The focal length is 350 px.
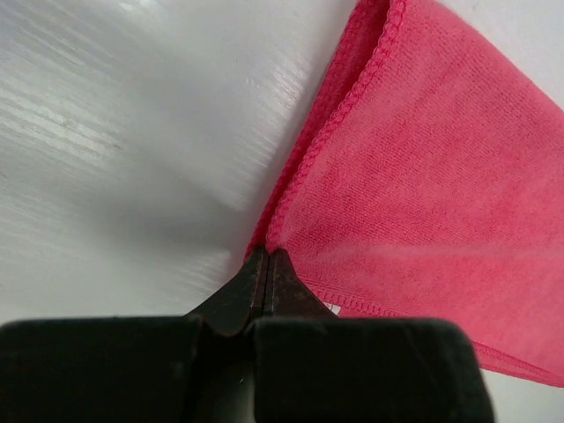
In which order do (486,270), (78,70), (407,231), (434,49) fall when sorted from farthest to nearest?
1. (486,270)
2. (407,231)
3. (434,49)
4. (78,70)

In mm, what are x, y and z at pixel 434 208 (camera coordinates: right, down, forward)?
(70, -4, 161)

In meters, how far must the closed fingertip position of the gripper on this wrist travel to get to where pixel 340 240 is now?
0.031

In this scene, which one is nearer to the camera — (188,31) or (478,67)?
(188,31)

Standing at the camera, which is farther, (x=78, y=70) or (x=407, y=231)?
(x=407, y=231)

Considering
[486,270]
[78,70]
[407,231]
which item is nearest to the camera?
[78,70]

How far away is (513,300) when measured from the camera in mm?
214

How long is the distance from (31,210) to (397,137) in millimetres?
141

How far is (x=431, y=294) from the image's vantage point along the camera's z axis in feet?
0.619

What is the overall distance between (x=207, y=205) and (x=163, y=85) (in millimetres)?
47

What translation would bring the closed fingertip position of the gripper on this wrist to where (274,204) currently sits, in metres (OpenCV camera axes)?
(0.002, -0.021, -0.006)

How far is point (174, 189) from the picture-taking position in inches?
5.18

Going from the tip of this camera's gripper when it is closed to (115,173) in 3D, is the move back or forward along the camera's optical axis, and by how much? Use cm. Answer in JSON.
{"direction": "back", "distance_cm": 2.7}

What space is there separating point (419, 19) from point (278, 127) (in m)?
0.063

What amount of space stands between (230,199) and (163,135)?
0.035m

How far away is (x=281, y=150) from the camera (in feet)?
0.445

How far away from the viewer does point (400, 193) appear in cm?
15.2

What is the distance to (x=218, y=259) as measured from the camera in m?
0.151

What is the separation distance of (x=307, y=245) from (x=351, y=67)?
0.241 feet

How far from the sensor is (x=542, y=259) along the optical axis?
203mm

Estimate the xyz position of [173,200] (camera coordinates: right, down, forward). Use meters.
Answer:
(-0.043, -0.006, 0.133)

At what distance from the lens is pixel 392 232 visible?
0.523 feet

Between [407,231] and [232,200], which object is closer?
[232,200]

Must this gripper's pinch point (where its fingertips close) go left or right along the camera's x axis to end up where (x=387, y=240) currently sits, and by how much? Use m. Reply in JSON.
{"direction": "right", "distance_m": 0.054}

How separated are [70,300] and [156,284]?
0.034 metres

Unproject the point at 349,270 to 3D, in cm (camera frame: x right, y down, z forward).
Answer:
(3.1, 2.5, 16.3)

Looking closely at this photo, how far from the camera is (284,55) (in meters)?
0.120
